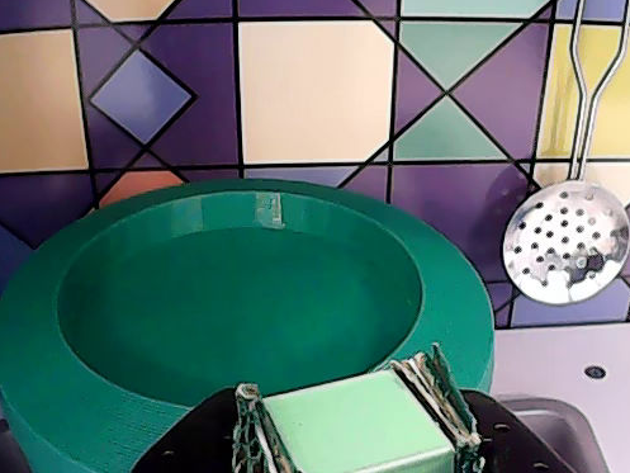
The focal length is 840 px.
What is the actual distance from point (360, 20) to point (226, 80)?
0.055 m

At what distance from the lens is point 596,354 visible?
36.8cm

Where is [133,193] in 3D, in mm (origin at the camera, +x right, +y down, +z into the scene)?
(-72, -17, 333)

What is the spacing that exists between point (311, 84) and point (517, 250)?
11.4cm

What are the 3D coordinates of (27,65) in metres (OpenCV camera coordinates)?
(-0.106, -0.063, 0.307)

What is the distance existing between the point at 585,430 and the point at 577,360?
0.050 m

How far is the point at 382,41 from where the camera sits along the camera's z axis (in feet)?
1.026

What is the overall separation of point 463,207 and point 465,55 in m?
0.066

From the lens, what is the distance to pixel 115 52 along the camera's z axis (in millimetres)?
306

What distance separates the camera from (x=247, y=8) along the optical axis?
303mm

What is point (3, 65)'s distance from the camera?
0.306m

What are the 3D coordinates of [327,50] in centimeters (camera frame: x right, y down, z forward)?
(0.5, -7.0, 31.3)

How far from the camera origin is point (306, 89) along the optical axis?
0.319 metres

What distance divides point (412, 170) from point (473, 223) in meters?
0.039

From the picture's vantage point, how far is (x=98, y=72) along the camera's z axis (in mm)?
310

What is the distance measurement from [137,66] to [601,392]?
232 mm

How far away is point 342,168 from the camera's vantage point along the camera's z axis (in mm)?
336

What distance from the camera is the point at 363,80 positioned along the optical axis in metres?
0.319
